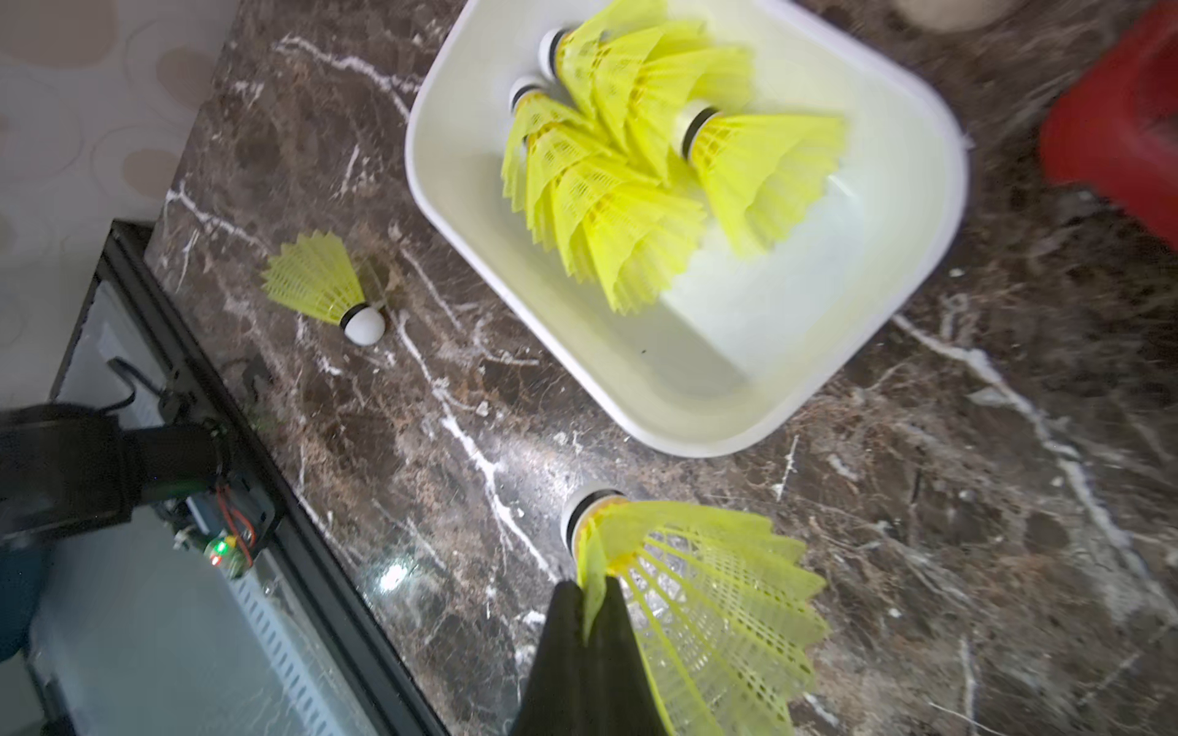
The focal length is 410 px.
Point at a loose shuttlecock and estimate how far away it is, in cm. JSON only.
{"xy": [324, 286], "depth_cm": 29.9}
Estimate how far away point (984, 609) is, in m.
0.191
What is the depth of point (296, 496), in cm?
36.9
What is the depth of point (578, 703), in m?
0.063
